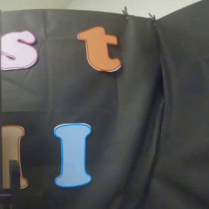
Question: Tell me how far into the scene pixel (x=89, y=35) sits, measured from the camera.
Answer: 102.1 cm.

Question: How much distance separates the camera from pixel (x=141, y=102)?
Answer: 99.9 cm.

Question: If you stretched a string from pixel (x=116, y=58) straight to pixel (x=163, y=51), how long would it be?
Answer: 27.9 cm.

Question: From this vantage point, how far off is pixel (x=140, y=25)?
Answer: 110.9 cm.

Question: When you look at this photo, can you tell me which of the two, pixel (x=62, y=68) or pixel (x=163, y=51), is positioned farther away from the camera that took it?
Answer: Pixel (x=163, y=51).

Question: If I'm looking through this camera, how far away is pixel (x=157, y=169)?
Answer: 98.5 cm.

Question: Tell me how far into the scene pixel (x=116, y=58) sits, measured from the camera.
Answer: 103.0 cm.

